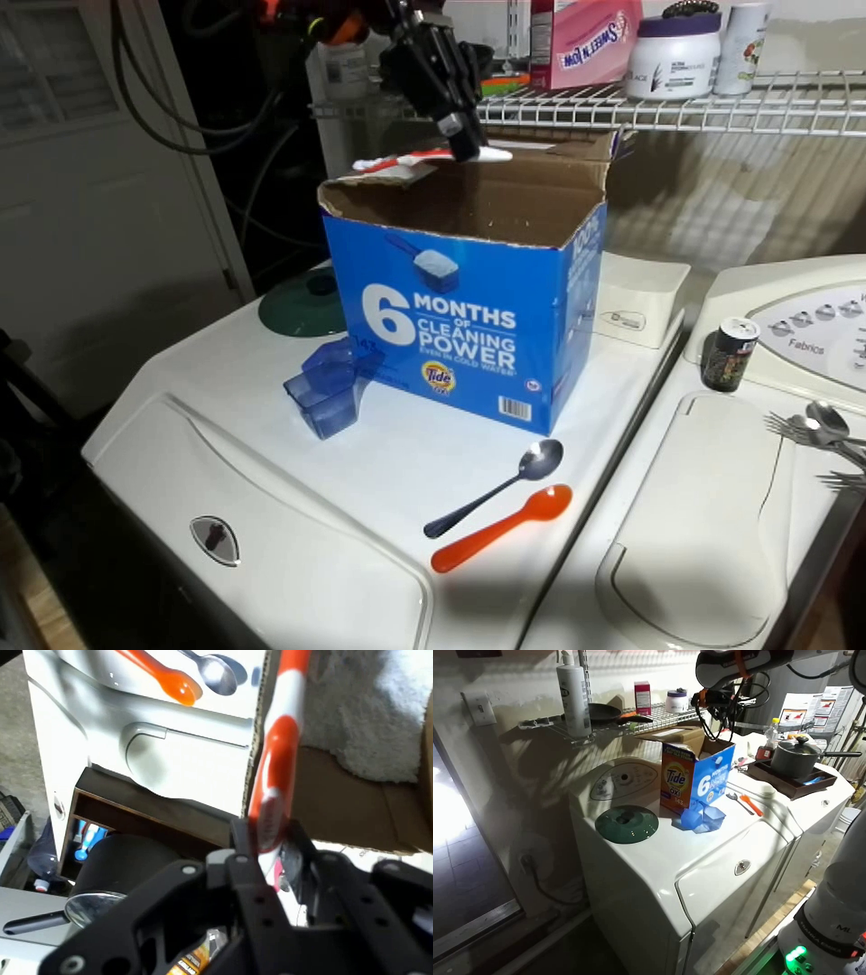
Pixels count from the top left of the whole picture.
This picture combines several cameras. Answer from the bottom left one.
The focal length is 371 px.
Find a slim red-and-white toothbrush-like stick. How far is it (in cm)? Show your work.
Location: (281, 751)
Opposite edges: (266, 730), (300, 735)
Size in pixels = sqrt((300 - 266)^2 + (735 - 730)^2) = 34 px
Physical size: about 1.3 cm
Distance = focal length * physical size / size in pixels = 371 * 1.3 / 34 = 14.2 cm
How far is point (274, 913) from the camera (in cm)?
9.3
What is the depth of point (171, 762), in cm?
56.2
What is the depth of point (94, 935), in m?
0.091
